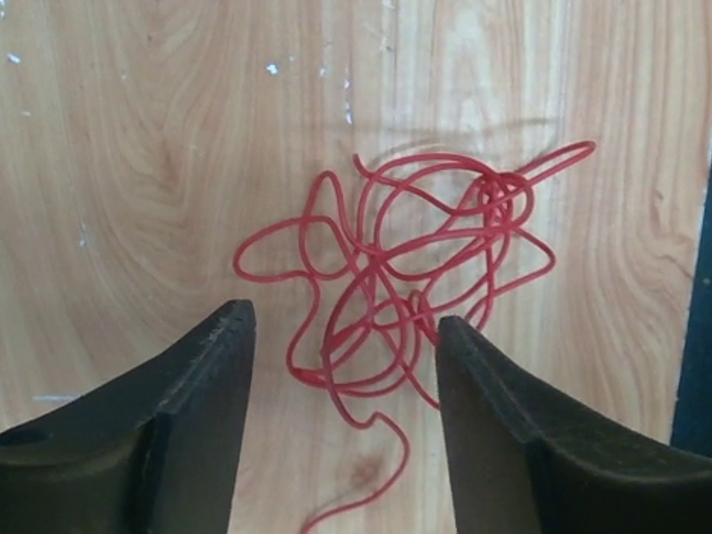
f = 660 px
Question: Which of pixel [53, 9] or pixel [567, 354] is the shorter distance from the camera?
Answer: pixel [53, 9]

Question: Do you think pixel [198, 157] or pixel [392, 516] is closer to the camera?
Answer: pixel [198, 157]

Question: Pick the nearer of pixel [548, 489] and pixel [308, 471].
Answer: pixel [548, 489]

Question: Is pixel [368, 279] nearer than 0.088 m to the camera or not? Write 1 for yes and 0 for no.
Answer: 0

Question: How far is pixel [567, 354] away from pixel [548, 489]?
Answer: 0.172 m

